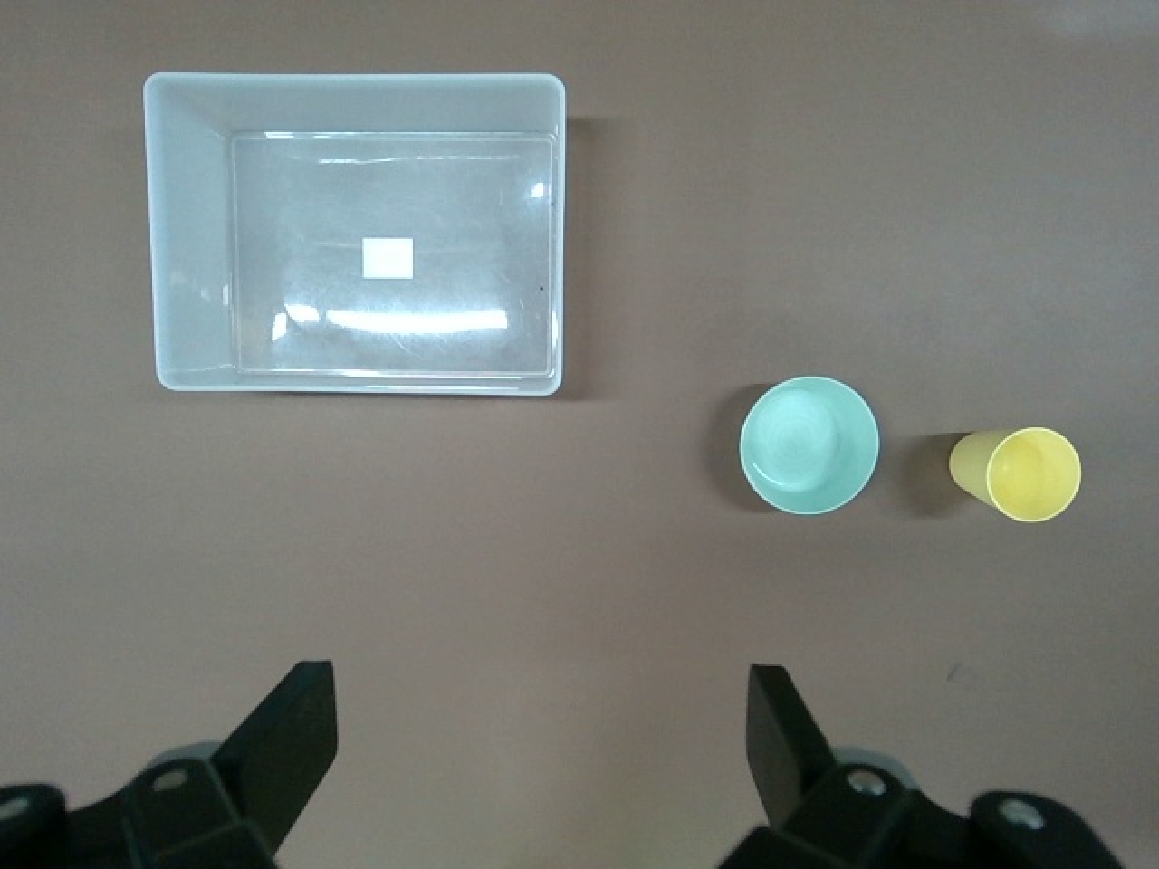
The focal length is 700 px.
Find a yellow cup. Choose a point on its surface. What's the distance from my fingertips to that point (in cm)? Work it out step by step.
Where the fingertips would meet: at (541, 707), depth ≈ 16.4 cm
Yellow cup: at (1024, 471), depth ≈ 58.7 cm
Forward = object depth - fingertip depth = 58.7 - 16.4 = 42.3 cm
Right of the fingertips ≈ 38.0 cm
Down from the fingertips ≈ -3.8 cm
Total distance = √(forward² + right² + down²) = √(42.3² + 38.0² + (-3.8)²) = 57.0 cm
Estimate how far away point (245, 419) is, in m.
0.647
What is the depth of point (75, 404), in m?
0.648
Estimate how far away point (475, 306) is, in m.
0.635
